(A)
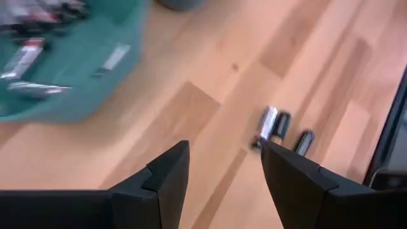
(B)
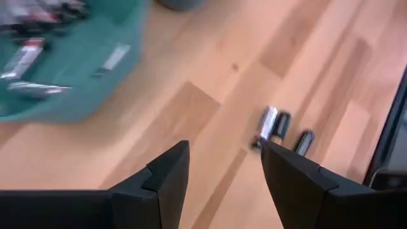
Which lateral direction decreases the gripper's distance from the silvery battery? left
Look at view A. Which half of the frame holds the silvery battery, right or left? left
